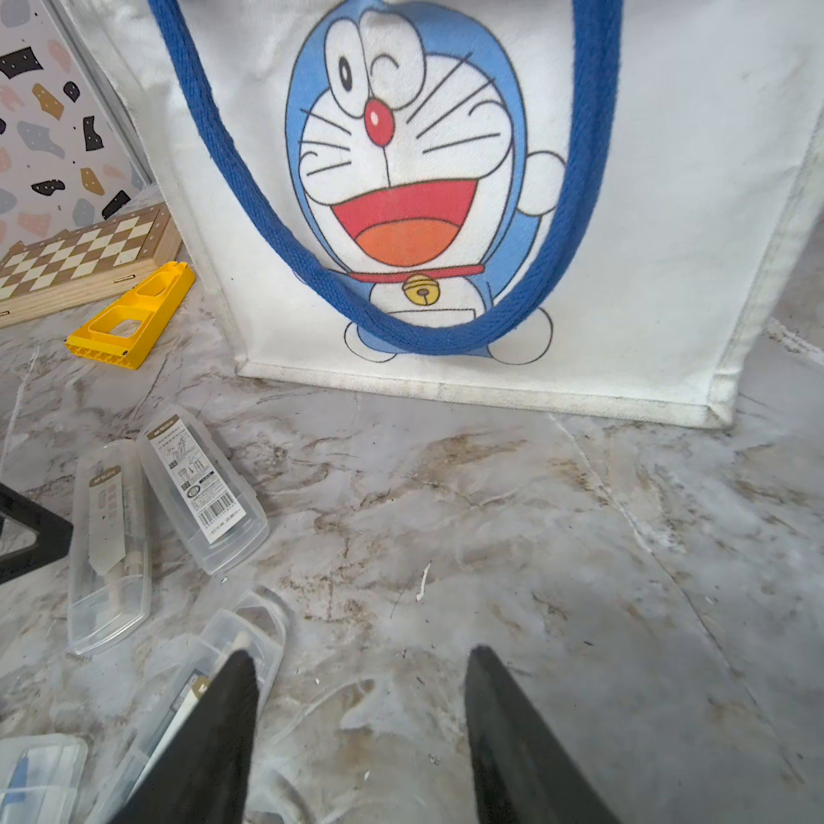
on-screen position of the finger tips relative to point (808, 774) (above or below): above
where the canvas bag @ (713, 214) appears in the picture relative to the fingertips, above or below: above
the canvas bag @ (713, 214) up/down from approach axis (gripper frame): 0.071 metres up
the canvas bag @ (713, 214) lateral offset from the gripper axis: 0.136 metres right
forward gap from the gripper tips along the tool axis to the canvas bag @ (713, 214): 0.132 metres
